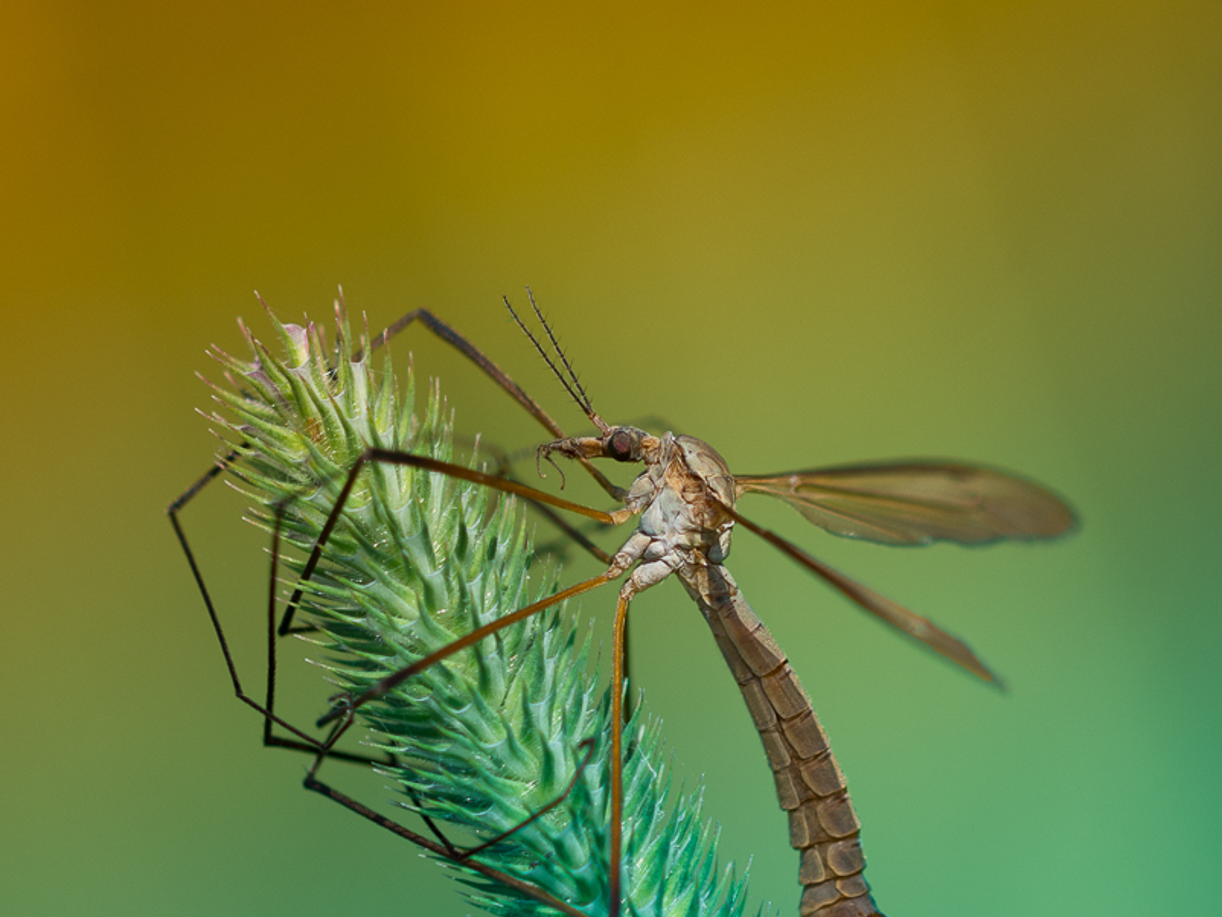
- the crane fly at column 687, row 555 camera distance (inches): 2
